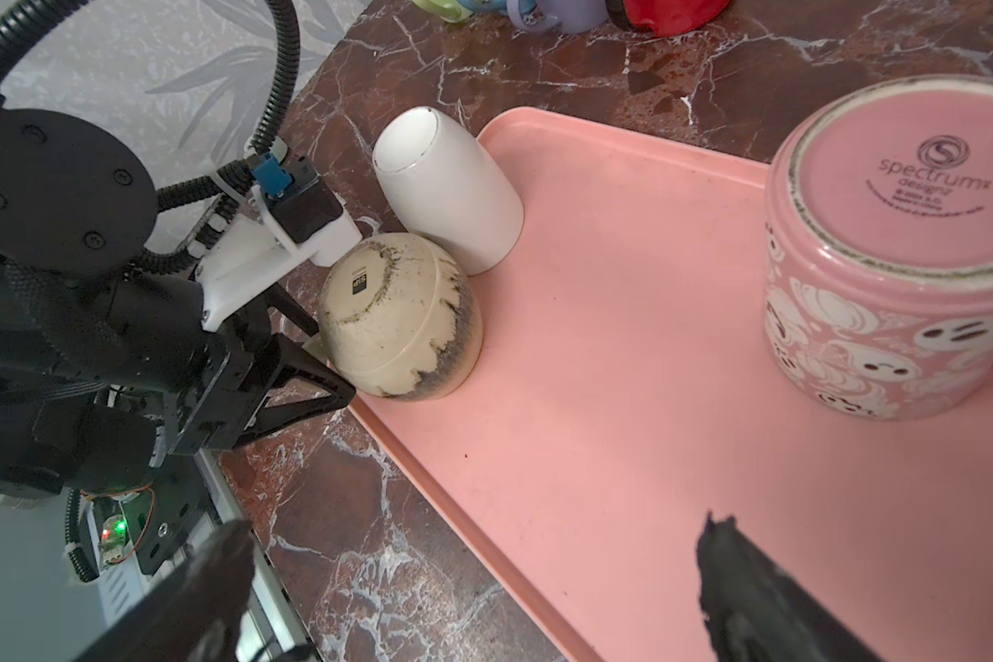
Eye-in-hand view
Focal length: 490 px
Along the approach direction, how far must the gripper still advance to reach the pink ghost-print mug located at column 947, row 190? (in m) About 0.085 metres
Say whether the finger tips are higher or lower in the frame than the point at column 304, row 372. Lower
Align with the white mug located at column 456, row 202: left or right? Left
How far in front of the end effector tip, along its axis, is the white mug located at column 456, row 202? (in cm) About 24.3 centimetres
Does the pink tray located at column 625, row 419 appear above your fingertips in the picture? Yes
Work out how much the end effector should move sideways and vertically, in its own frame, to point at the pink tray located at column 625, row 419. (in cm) Right by 8.5 centimetres, down by 10.8 centimetres
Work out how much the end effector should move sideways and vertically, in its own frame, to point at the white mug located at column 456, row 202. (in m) Left by 0.013 metres, down by 0.022 metres
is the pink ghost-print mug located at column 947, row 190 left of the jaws No
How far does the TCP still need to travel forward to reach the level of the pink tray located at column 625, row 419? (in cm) About 14.8 centimetres
